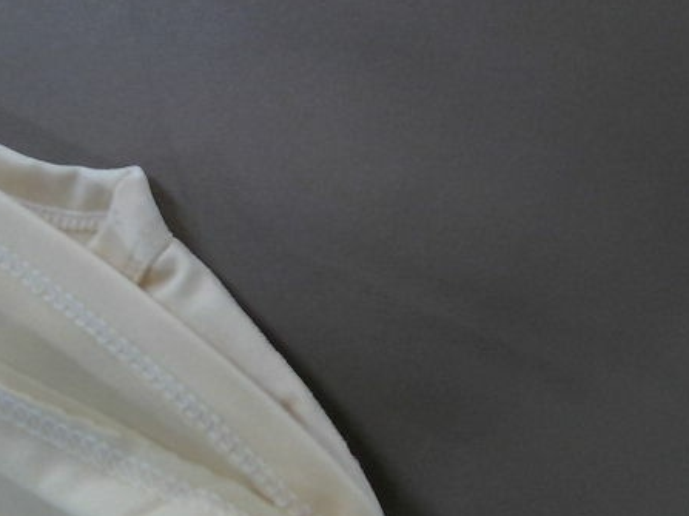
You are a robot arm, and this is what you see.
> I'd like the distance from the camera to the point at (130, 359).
approx. 0.169 metres
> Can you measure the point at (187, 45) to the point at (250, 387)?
approx. 0.086 metres
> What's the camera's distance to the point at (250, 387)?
approx. 0.167 metres
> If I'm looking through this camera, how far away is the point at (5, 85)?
approx. 0.181 metres
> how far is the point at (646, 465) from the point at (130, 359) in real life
approx. 0.119 metres
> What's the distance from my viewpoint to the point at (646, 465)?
approx. 0.159 metres
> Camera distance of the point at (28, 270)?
approx. 0.175 metres
